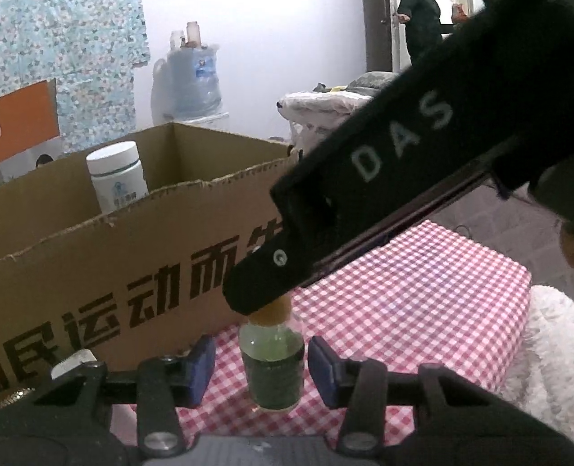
depth reading for the spot at x=211, y=169 = 0.31 m
estimated depth of the spot at x=235, y=183 = 0.18 m
the spot at x=366, y=372 / the spot at x=211, y=169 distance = 0.26 m
distance from camera to the spot at x=74, y=122 = 1.43 m
distance between the spot at x=74, y=122 and the spot at x=158, y=282 = 1.74 m
